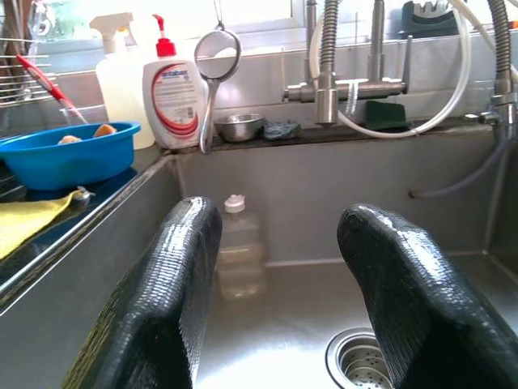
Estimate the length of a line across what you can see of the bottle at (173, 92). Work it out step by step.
Physical span ≈ 16.0 cm
Edge pixels: (168, 39), (180, 147)
Span in pixels = √((180 - 168)² + (147 - 39)²) = 109 px
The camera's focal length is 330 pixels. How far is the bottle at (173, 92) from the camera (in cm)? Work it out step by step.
Distance from the camera = focal length × physical span / span in pixels = 330 × 16.0 / 109 = 48.4 cm
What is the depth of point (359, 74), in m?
0.503
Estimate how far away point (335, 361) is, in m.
0.401
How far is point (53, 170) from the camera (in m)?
0.350
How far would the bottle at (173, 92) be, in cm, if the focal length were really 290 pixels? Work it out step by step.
Distance from the camera = focal length × physical span / span in pixels = 290 × 16.0 / 109 = 42.6 cm
